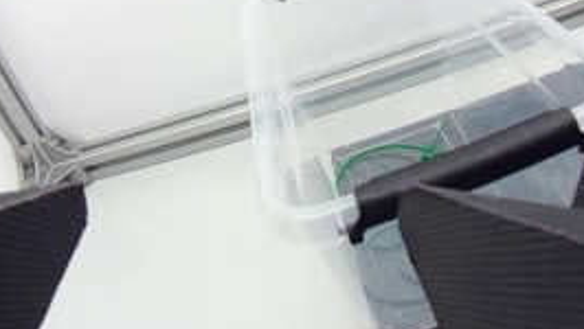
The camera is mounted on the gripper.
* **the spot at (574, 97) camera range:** 24.2cm
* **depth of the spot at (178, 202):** 54.4cm
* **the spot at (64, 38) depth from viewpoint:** 54.3cm
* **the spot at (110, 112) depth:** 61.6cm
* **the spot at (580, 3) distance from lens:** 53.4cm
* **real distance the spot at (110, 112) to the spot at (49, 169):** 11.3cm
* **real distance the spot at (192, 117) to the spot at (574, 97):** 46.1cm
